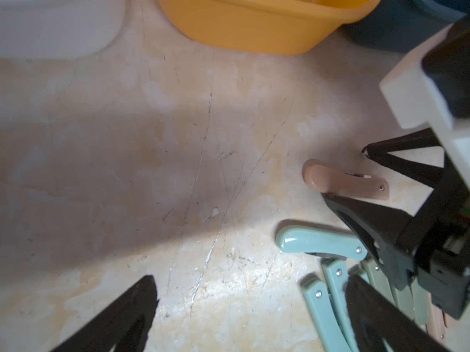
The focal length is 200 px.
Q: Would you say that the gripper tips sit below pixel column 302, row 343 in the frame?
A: no
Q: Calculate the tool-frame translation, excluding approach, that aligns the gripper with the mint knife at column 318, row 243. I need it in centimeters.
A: right by 6.4cm, down by 4.6cm
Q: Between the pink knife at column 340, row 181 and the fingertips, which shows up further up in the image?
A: the pink knife at column 340, row 181
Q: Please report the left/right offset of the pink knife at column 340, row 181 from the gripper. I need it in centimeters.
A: right by 8.9cm
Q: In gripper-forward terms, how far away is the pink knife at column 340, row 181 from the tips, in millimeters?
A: 103mm
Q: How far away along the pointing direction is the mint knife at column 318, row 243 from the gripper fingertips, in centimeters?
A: 7.1cm
